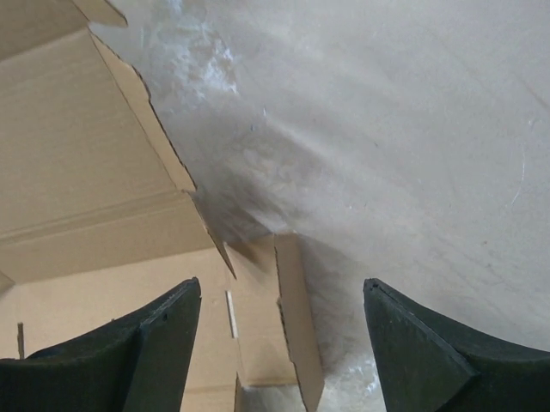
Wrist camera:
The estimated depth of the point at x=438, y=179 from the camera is 0.196 metres.
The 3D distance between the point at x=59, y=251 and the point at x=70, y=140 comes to 0.097 metres.
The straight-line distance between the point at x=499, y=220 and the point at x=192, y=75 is 0.214 metres.
